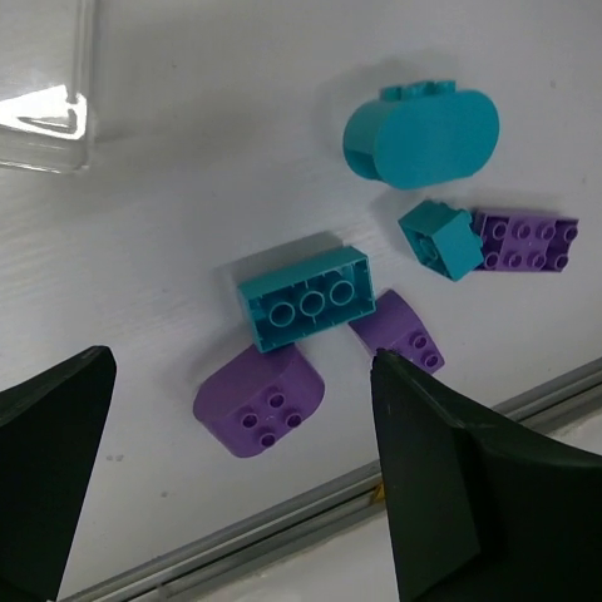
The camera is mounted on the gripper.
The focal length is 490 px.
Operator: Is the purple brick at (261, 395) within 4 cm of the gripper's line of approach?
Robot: nope
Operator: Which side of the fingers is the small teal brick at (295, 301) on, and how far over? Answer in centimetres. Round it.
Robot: right: 3
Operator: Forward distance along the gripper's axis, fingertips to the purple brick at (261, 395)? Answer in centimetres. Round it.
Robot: 3
